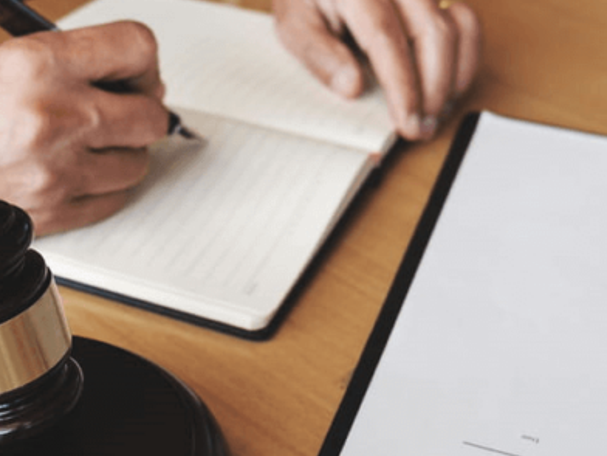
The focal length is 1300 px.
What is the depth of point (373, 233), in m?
0.51
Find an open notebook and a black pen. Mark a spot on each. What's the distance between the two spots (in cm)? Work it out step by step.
Open notebook: at (226, 180), depth ≈ 51.8 cm
Black pen: at (19, 20), depth ≈ 51.1 cm
Gap in the image plane ≈ 10.3 cm
Depth gap = 51.8 - 51.1 = 0.7 cm
Total distance = sqrt(gap in the image plane^2 + depth gap^2) = sqrt(10.3^2 + 0.7^2) = 10.3 cm
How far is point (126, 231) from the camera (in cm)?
48.9
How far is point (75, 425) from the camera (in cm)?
38.2
